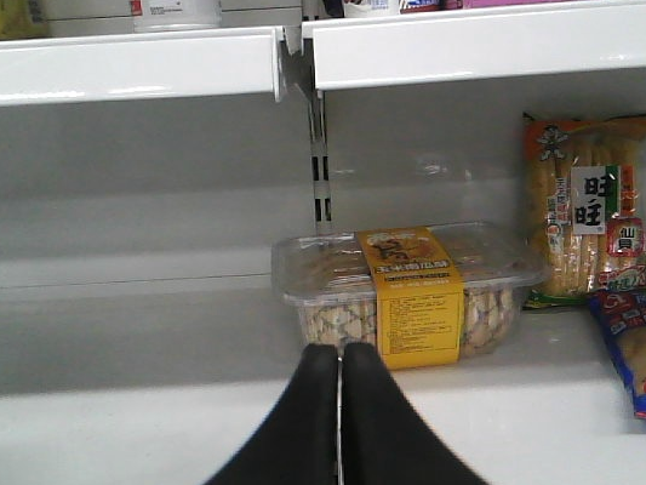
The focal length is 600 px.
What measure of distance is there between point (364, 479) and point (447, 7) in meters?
0.390

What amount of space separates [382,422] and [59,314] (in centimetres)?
70.8

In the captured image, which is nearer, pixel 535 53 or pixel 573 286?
pixel 535 53

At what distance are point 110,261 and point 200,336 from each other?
180mm

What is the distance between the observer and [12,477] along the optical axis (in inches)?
17.98

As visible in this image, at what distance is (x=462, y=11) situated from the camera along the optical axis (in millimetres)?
269

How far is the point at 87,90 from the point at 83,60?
15 millimetres

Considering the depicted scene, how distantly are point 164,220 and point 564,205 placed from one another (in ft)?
1.483

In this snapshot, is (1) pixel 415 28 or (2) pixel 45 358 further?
(2) pixel 45 358

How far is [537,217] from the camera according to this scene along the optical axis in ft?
2.092

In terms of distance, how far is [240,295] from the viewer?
0.727 m

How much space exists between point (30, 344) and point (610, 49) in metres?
0.616

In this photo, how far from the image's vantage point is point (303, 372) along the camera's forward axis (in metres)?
0.102

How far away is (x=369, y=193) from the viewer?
697mm

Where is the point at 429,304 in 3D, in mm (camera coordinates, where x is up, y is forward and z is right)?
(-53, 504, 90)

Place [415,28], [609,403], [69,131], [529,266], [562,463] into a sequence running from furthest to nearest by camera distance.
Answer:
[69,131] → [529,266] → [609,403] → [562,463] → [415,28]

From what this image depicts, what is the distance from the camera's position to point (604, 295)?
600mm

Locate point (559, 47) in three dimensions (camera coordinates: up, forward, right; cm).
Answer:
(8.9, 27.2, 10.8)

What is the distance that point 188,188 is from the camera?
2.310 feet

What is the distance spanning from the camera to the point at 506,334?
0.549 m

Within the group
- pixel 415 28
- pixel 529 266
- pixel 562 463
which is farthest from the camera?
pixel 529 266

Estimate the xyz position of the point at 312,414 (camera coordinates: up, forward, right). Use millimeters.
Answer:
(-25, 88, -2)

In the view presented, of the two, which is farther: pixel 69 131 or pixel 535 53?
pixel 69 131
